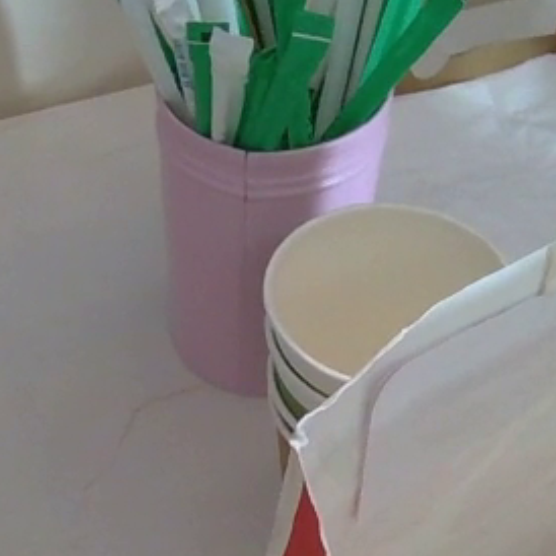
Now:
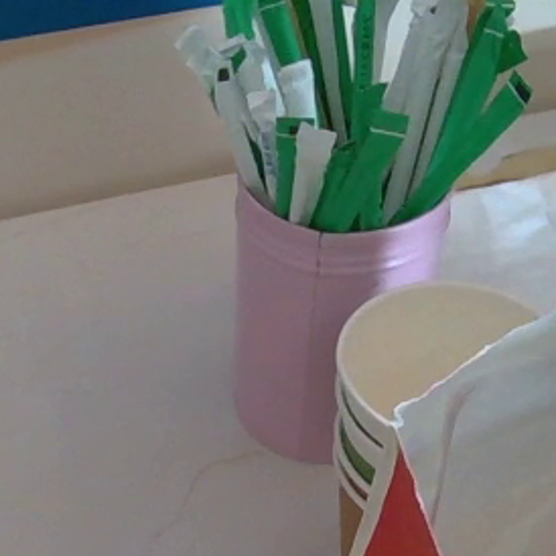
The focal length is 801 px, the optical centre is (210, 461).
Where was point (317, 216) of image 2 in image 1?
[241, 133]
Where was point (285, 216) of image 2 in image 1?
[207, 133]
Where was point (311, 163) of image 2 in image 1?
[229, 74]
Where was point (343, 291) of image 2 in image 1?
[275, 215]
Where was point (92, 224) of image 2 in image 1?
[13, 142]
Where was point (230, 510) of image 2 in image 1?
[168, 450]
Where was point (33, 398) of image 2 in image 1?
out of view
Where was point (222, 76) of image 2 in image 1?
out of view
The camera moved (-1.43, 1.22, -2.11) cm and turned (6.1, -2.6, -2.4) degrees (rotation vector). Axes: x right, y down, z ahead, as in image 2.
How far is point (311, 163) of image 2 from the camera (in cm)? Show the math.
Same point in image 1: (229, 74)
Lens distortion: small
Corrected for the turn = (229, 74) rotated by (-6.1, 2.6, 2.4) degrees = (278, 175)
Parallax in x = 278 - 311 = -33 px
Pixels from centre = 278 - 210 = 68 px
Depth = (focal length * move right - pixels from centre * move ahead) / parallax = (801 * (-1.43) - 68 * (-2.11)) / (-33) = (-1145.43 - (-143.48)) / (-33) = -1001.95 / (-33) = 30.4 cm
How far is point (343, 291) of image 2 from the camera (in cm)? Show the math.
Same point in image 1: (275, 215)
Lens distortion: small
Corrected for the turn = (275, 215) rotated by (-6.1, 2.6, 2.4) degrees = (318, 308)
Parallax in x = 318 - 343 = -25 px
Pixels from centre = 318 - 210 = 108 px
Depth = (focal length * move right - pixels from centre * move ahead) / parallax = (801 * (-1.43) - 108 * (-2.11)) / (-25) = (-1145.43 - (-227.88)) / (-25) = -917.55 / (-25) = 36.7 cm
